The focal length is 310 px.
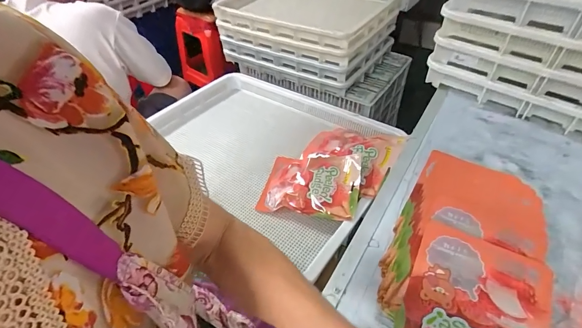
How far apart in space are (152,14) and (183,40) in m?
0.29

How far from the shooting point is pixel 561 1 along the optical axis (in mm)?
551

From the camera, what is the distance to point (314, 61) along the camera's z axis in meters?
1.18

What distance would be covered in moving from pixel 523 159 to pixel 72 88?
29.00 inches

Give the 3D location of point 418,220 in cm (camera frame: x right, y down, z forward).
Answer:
(20.1, 8.8, 49.6)

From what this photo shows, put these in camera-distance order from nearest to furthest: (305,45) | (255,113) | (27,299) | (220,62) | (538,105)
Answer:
(27,299) < (538,105) < (255,113) < (305,45) < (220,62)

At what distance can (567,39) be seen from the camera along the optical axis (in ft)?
1.89

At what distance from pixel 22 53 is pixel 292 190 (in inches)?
20.87

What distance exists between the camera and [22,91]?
0.577 feet

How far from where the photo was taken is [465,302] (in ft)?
1.28

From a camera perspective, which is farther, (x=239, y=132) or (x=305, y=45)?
(x=305, y=45)

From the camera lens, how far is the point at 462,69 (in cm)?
74.6

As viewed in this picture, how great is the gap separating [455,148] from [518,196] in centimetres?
14.5

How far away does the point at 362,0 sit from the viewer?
4.729 ft

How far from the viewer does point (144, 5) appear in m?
1.84

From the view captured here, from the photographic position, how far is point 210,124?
1071 millimetres

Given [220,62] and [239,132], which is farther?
[220,62]

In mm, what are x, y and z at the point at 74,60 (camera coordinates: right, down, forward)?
(-127, -61, 185)

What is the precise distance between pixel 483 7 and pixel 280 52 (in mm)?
751

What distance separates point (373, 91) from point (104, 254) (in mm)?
1216

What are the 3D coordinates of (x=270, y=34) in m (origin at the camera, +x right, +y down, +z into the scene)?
(-0.078, -0.495, 1.199)

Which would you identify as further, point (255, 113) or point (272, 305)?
point (255, 113)

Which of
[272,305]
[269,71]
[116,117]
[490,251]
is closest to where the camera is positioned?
[116,117]
